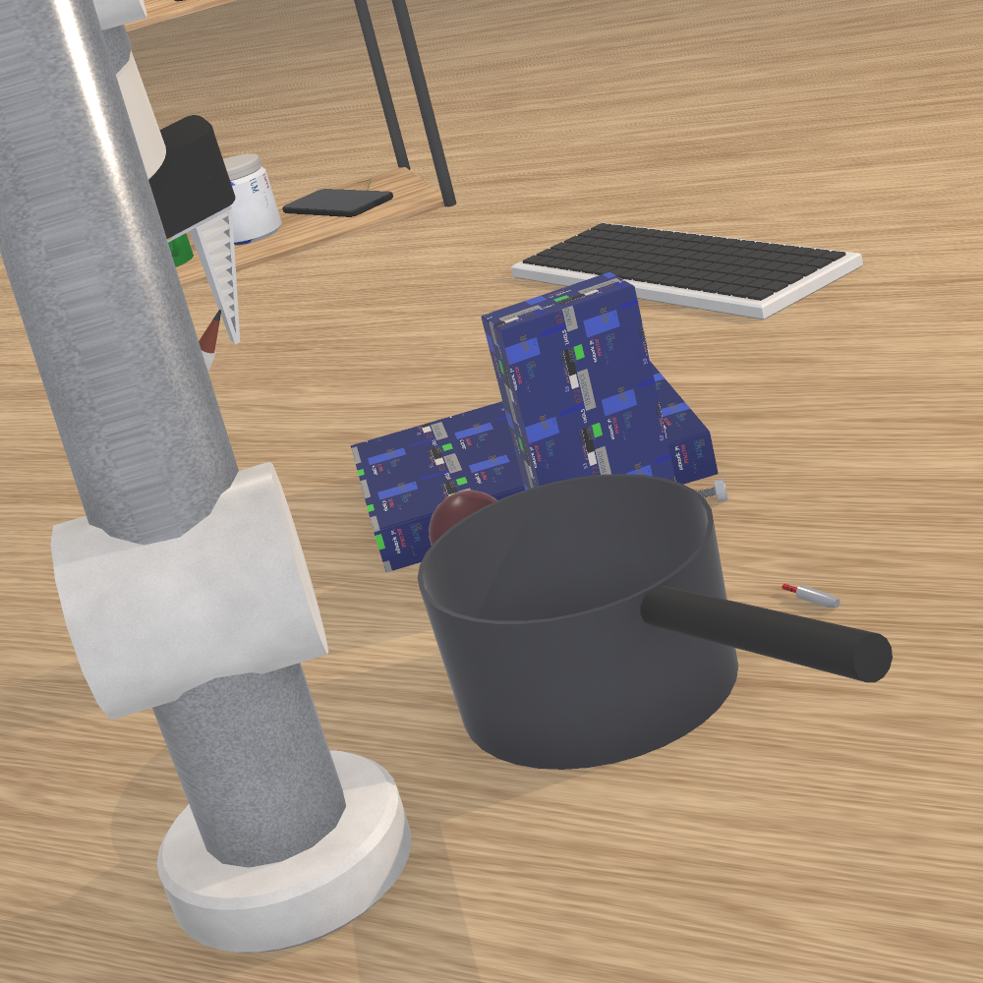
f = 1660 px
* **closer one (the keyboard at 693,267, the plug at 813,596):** plug
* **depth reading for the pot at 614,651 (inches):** 34.2
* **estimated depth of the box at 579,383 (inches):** 40.6
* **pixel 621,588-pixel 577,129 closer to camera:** pixel 621,588
